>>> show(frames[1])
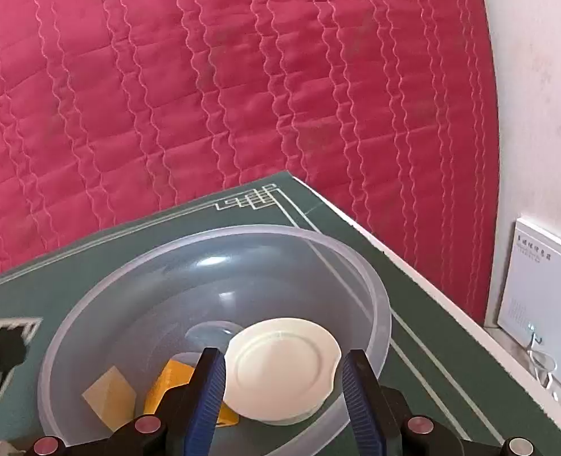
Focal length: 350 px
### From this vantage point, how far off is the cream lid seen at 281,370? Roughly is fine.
17 centimeters

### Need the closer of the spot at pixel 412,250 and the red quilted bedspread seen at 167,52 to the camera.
the red quilted bedspread seen at 167,52

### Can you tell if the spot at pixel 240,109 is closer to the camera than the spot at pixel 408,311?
no

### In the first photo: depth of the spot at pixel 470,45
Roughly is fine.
54 centimeters

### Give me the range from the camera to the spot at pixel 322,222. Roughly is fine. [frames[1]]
35 centimeters

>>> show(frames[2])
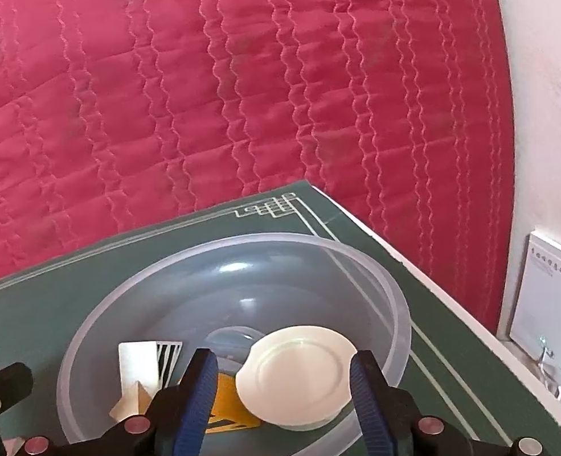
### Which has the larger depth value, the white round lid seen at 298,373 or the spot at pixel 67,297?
the spot at pixel 67,297

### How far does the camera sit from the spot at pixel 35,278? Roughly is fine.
40 centimeters

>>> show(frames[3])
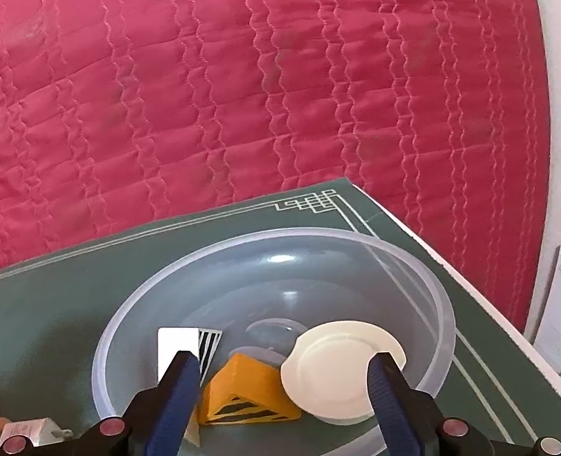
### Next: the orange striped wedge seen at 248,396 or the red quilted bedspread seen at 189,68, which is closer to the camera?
the orange striped wedge

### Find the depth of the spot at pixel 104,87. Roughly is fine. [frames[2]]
42 centimeters

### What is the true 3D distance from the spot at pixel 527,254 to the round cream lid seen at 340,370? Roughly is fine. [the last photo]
72 centimeters

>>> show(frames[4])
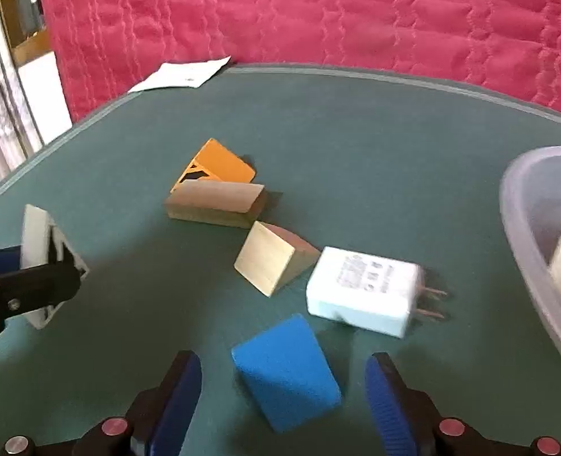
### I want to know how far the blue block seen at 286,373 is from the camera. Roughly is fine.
12 centimeters

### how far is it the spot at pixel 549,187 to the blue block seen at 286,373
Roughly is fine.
20 centimeters

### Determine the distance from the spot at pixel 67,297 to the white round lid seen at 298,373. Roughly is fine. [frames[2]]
30 centimeters

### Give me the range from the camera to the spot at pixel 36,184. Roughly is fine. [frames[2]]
43 centimeters

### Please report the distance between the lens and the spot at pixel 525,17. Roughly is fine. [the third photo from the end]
47 centimeters

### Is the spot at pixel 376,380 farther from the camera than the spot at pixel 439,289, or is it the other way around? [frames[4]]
the spot at pixel 439,289

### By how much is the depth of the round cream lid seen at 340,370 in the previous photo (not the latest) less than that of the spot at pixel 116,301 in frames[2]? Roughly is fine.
8 centimeters

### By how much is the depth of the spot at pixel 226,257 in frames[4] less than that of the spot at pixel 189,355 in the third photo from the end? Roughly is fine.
4 centimeters

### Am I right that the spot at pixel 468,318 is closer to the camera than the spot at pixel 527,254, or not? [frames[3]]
yes

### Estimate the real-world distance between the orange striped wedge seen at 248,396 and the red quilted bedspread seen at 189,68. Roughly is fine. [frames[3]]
43 centimeters

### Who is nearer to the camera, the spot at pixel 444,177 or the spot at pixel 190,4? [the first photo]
the spot at pixel 190,4

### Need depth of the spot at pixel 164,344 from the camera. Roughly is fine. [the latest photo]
15 centimeters

